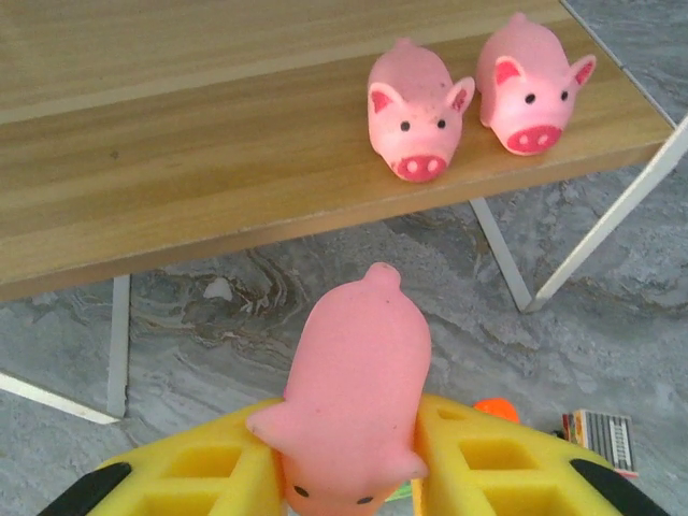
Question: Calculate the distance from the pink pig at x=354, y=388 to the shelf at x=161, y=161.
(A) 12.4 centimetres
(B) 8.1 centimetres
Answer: A

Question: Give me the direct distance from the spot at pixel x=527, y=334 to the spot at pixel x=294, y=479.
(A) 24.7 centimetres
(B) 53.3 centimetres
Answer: A

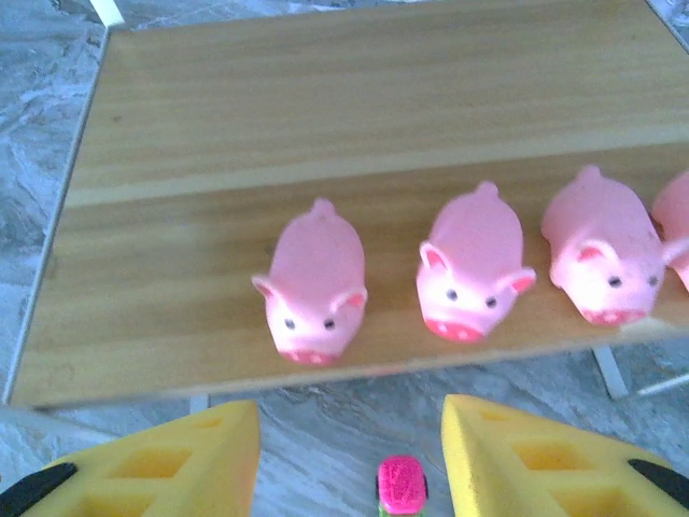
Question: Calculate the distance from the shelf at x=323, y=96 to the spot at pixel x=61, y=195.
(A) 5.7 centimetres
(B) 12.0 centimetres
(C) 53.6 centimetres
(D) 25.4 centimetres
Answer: B

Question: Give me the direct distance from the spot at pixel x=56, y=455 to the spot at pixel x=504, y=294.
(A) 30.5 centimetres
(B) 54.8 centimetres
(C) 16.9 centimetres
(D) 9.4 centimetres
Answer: A

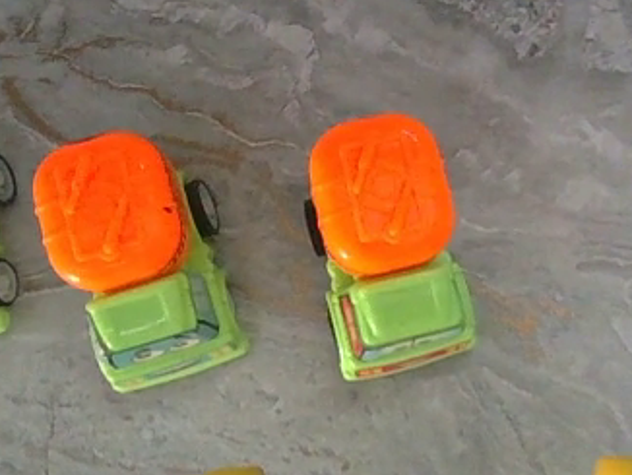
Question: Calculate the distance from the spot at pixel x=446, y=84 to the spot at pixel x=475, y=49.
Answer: 1.1 centimetres

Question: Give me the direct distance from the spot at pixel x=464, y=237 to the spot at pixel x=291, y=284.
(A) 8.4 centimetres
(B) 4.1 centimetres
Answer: B

